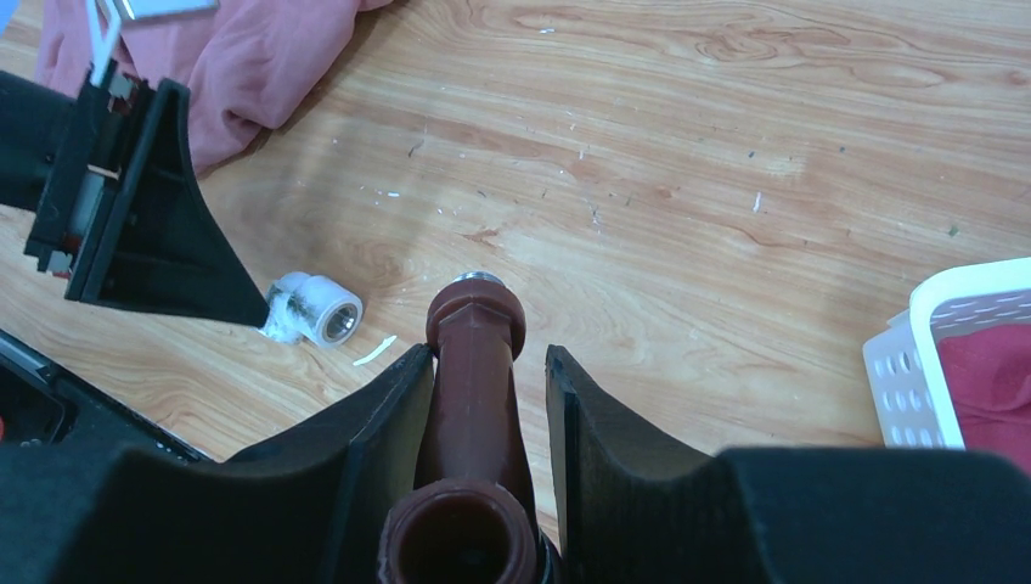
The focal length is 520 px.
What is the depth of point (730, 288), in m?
0.282
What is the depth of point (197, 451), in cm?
35.4
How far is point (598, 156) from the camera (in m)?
0.321
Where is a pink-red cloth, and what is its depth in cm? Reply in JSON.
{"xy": [252, 54], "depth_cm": 38.6}
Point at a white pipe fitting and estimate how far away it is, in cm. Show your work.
Location: (313, 307)
Edge pixels: (308, 337), (320, 275)
Span in pixels = √((320 − 308)² + (337 − 275)²) = 63 px
Physical span ≈ 4.0 cm
Depth = focal length × physical span ÷ span in pixels = 520 × 4.0 ÷ 63 = 33.0 cm
